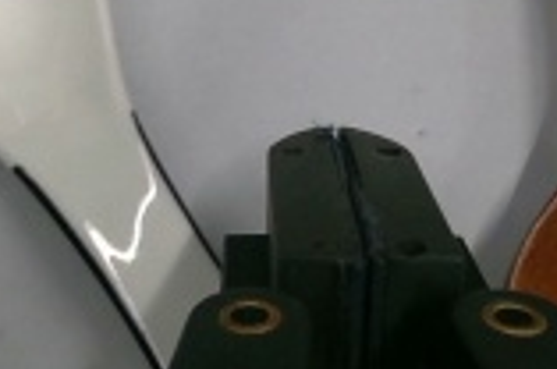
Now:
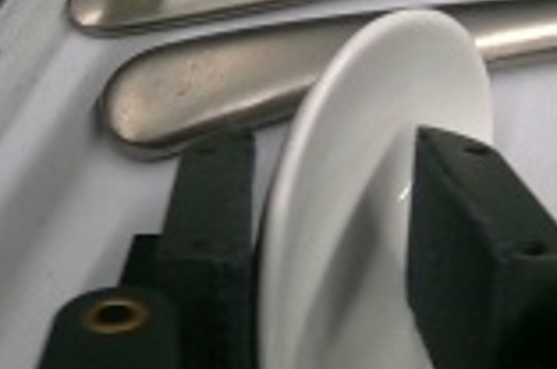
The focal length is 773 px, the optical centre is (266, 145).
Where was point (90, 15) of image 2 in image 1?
out of view
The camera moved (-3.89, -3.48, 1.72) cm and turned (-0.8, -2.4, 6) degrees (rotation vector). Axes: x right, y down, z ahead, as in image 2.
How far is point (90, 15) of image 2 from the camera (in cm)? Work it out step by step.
Same point in image 1: out of view, so can't triangulate
Depth ~ 13.3 cm
